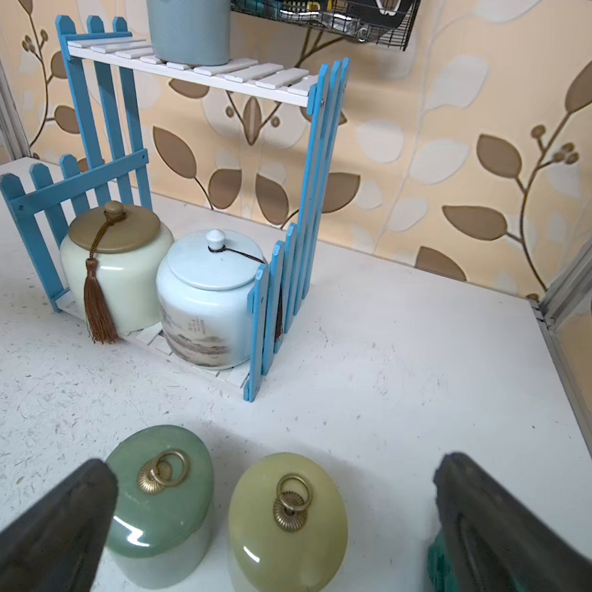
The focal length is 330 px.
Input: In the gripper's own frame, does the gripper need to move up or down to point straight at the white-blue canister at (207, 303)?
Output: down
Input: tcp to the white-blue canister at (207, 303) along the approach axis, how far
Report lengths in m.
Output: ~0.207 m
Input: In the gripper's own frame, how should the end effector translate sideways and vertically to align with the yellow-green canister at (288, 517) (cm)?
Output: right by 1.0 cm, down by 12.7 cm
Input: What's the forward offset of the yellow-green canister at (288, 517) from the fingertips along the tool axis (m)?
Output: ~0.065 m
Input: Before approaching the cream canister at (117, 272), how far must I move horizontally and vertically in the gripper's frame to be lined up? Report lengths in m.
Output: left by 0.167 m, down by 0.055 m
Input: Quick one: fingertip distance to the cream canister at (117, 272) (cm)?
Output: ~31.4 cm
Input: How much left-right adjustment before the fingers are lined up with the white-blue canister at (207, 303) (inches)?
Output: left by 2.4 in
